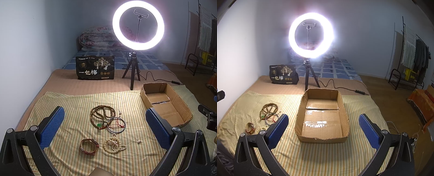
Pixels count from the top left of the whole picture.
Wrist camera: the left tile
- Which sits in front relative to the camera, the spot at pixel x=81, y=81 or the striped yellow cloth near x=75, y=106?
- The striped yellow cloth near x=75, y=106
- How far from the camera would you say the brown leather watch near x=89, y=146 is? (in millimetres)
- About 281 mm
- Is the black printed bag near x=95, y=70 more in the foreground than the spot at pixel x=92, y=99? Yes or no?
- No
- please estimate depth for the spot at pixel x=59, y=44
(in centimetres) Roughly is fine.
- About 70 cm
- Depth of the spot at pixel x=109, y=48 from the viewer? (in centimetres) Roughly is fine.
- About 121 cm
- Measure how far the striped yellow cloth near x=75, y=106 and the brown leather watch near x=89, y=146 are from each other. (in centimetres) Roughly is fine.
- About 20 cm
